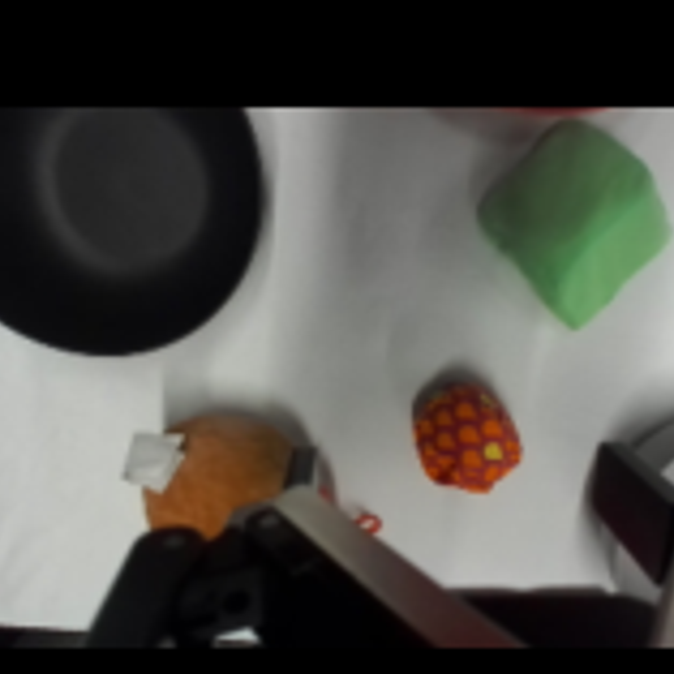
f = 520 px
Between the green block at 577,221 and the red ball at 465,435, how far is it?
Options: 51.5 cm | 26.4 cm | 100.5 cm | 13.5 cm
13.5 cm
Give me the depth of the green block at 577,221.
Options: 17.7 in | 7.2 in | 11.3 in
11.3 in
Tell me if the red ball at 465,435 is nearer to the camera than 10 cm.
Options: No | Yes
No
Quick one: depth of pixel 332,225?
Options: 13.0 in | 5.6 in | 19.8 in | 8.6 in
13.0 in
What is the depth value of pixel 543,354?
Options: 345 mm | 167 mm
345 mm
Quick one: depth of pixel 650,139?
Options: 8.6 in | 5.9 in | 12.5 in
12.5 in
